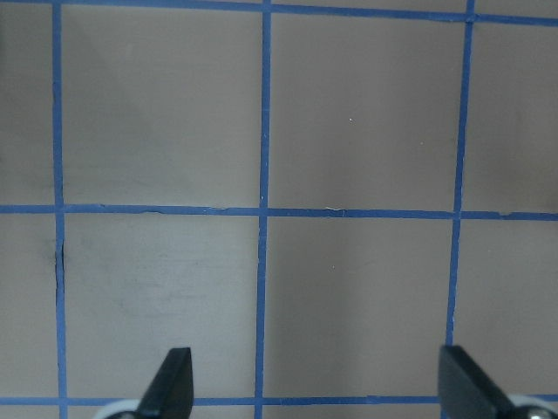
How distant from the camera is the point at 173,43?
470 mm

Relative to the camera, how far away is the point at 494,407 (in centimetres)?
10.9

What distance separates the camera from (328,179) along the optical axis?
49.2 cm

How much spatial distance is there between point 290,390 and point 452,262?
10.28 inches

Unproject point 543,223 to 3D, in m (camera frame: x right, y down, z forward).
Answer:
(0.331, 0.018, 0.511)

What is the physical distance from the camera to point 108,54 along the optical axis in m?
0.467

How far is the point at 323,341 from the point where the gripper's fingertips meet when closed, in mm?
366

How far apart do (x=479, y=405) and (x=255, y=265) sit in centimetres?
39.1

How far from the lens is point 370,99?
1.599 feet

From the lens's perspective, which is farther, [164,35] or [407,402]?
[407,402]

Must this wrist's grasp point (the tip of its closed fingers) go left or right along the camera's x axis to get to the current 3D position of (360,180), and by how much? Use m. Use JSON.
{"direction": "right", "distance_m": 0.083}

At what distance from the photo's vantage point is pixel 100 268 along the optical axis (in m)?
0.486

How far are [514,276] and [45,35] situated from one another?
63.9cm

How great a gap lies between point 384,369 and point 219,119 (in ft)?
1.228

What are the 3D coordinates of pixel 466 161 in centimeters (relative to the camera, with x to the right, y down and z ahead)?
(22.8, -5.9, 49.9)

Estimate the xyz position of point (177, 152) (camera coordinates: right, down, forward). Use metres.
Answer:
(-0.126, -0.067, 0.480)

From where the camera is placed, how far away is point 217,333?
49.9 centimetres

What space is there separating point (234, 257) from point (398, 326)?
0.225 metres

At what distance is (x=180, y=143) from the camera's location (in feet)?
1.573

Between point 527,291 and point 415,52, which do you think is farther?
point 527,291

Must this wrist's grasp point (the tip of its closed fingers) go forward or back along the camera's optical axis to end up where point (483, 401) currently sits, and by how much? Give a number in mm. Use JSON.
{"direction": "back", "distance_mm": 48}

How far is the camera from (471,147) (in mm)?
498

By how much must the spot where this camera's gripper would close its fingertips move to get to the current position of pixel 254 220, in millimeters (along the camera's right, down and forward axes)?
(-47, -44, 331)

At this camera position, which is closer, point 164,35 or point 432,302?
point 164,35

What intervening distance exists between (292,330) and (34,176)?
36.0 centimetres
